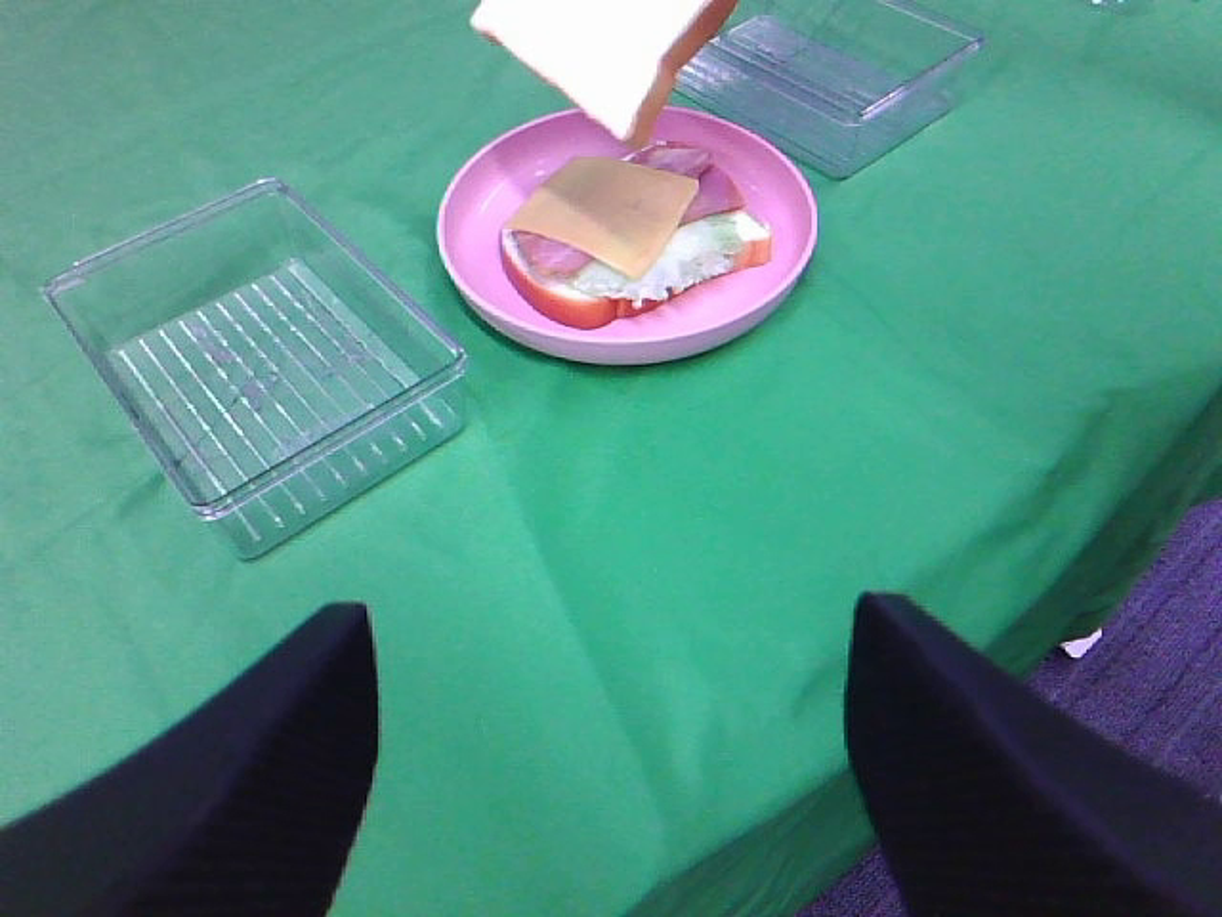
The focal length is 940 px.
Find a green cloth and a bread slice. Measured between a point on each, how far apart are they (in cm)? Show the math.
Green cloth: pixel (613, 581), depth ~ 40.7 cm
Bread slice: pixel (722, 243), depth ~ 51.3 cm
Difference across the image ~ 17.6 cm
Depth difference = 51.3 - 40.7 = 10.6 cm
Distance = sqrt(difference across the image**2 + depth difference**2) = sqrt(17.6**2 + 10.6**2) = 20.5 cm
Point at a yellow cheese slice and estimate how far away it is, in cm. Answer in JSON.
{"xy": [617, 209], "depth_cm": 52.2}
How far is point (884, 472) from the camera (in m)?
0.44
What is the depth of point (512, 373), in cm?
48.8
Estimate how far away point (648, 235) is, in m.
0.51
